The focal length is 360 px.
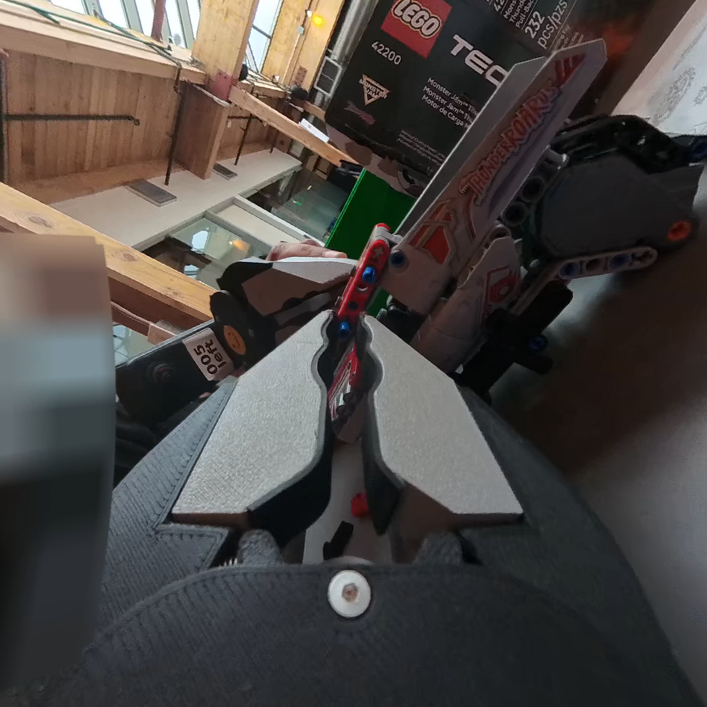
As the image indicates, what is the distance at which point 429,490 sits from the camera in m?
0.069

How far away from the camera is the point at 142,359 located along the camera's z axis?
22.3 cm

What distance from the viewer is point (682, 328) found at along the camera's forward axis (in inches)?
4.36

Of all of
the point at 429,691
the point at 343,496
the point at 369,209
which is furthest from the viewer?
the point at 369,209

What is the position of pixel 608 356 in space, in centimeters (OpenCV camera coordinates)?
(9.1, 0.1, 13.0)

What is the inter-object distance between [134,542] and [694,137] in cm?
18.7

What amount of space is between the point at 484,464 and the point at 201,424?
0.063 m

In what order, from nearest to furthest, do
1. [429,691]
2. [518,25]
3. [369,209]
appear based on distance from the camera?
[429,691], [518,25], [369,209]

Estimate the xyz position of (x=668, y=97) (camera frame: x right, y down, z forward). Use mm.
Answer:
(131, -107, 150)

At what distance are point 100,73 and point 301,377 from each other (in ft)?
16.025

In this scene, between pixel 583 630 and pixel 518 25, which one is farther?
pixel 518 25

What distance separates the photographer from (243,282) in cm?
23.0

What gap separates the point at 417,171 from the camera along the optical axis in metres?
0.211

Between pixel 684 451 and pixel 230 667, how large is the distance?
115 mm

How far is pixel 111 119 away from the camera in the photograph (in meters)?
3.734

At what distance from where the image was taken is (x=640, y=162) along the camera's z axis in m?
0.120

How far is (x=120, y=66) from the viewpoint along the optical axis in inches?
125.88

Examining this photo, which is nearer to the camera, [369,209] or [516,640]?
[516,640]

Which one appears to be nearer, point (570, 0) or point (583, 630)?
point (583, 630)

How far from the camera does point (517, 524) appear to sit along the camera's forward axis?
64 mm

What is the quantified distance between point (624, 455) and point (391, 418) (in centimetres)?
7.8

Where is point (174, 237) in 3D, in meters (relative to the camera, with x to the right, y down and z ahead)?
(-2.077, -1.331, 4.032)

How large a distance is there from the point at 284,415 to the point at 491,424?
4.9cm
